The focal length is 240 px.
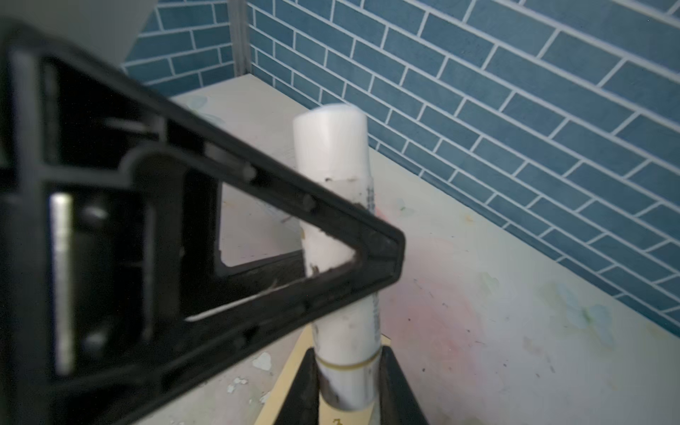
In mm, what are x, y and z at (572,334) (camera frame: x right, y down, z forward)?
(382, 176, 403)

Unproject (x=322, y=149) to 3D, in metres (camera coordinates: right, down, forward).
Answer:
(-0.007, -0.019, 0.068)

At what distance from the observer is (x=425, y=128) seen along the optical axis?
0.517 meters

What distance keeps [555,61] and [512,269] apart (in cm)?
32.5

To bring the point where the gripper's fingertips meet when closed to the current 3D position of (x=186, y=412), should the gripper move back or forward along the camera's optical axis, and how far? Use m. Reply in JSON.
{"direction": "forward", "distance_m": 0.143}

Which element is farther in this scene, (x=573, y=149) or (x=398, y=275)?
(x=573, y=149)

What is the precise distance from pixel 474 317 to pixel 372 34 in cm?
51.8

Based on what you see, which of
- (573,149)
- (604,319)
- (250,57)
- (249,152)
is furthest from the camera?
(250,57)

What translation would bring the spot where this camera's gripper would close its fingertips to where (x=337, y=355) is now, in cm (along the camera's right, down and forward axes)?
(-0.2, -1.1, -1.8)

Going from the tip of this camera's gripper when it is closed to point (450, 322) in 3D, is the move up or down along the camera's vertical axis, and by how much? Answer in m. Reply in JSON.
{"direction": "down", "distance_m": 0.091}

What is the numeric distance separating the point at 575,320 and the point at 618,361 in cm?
7.6

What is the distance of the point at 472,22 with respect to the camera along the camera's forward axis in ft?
1.269

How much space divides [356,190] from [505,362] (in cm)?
40.9

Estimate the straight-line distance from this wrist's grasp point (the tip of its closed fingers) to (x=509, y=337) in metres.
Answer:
0.395

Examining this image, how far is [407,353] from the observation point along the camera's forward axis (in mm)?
322

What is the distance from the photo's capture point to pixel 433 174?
0.567 m

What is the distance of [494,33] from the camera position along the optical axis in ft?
1.244

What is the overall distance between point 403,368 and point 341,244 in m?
0.303

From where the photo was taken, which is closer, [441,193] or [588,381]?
[588,381]

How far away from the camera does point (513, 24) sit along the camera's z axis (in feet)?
1.192

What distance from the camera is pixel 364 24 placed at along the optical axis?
1.538ft

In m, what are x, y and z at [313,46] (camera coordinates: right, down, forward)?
(-0.073, -0.378, 0.548)

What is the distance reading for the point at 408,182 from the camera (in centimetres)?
53.5

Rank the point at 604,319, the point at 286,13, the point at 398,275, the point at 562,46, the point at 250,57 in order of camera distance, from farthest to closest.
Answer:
the point at 250,57 > the point at 286,13 > the point at 604,319 > the point at 562,46 > the point at 398,275

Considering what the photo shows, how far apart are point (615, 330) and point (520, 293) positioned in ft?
0.614

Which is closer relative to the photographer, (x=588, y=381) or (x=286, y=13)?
(x=588, y=381)

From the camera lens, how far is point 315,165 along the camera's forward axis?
0.069 m
